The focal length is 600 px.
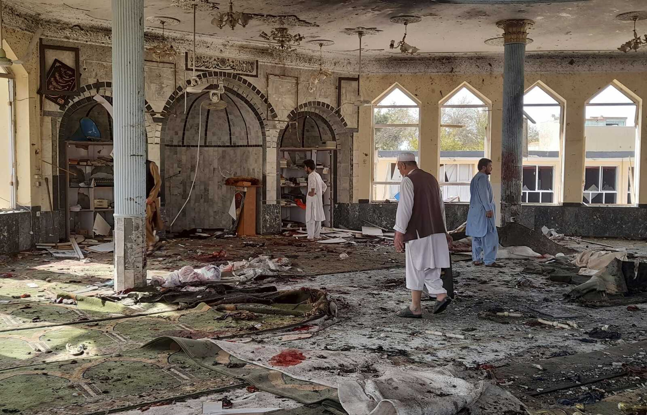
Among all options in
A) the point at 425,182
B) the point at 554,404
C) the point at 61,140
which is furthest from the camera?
the point at 61,140

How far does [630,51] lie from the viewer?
1266 cm

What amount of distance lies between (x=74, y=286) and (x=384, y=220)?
7914 millimetres

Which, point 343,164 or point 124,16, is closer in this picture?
point 124,16

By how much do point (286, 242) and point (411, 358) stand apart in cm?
710

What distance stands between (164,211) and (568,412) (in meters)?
9.87

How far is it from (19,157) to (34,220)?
1.08m

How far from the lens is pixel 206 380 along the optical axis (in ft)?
12.6

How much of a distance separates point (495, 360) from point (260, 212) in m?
8.80

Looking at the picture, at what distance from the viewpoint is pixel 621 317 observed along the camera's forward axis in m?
5.79

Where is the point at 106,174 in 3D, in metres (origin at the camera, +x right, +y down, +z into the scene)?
(-4.32, -0.65, 11.84)

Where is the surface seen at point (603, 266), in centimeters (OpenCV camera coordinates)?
(377, 80, 802)

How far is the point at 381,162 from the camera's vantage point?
1391 cm

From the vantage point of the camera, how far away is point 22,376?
390cm

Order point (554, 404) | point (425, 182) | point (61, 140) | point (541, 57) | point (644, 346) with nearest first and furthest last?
point (554, 404) → point (644, 346) → point (425, 182) → point (61, 140) → point (541, 57)

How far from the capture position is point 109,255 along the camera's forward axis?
9.49 m

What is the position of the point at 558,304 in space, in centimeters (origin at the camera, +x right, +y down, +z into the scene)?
(250, 104, 635)

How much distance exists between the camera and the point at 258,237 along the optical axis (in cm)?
1217

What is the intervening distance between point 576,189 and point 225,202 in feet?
25.6

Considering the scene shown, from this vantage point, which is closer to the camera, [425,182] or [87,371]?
[87,371]

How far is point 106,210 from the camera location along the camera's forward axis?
1166 centimetres

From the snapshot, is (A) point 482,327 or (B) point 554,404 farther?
(A) point 482,327

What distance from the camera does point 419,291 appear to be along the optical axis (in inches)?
223
